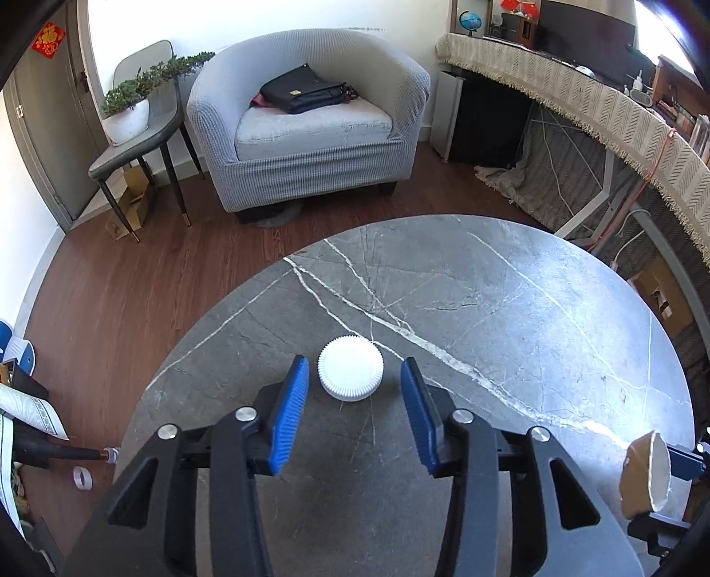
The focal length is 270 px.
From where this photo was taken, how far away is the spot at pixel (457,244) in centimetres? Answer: 17.9 cm.
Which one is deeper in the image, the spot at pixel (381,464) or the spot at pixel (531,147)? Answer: The spot at pixel (531,147).
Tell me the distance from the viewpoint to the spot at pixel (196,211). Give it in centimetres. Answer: 102.7 cm.
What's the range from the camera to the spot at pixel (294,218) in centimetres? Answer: 96.5 cm.
